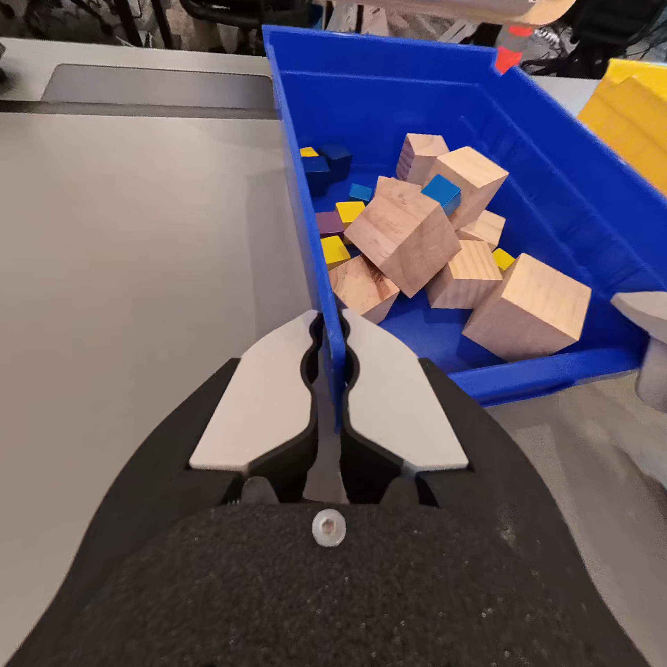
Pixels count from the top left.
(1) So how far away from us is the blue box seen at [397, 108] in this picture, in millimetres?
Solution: Looks like 272 mm.
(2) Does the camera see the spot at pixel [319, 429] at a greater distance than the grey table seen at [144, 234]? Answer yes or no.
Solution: No.
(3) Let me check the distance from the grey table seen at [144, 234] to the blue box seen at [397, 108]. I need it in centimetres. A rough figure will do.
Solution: It comes to 26 cm.
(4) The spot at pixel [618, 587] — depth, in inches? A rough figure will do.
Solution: The camera is 6 in from the spot at pixel [618, 587].
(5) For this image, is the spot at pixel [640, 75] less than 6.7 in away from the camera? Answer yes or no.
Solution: No.
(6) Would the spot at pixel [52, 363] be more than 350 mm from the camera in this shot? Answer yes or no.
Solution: No.
